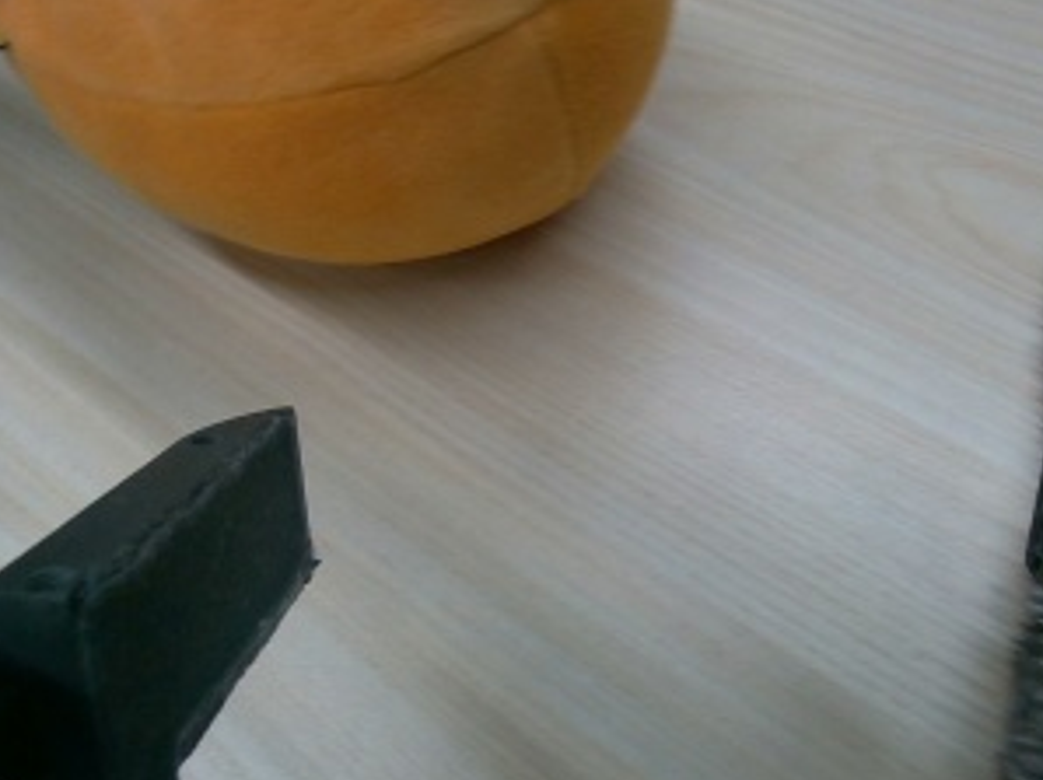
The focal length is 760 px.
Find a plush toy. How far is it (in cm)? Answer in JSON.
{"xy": [362, 110], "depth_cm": 11.7}
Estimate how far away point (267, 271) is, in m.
0.175
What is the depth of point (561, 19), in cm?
12.0
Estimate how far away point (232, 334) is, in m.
0.166
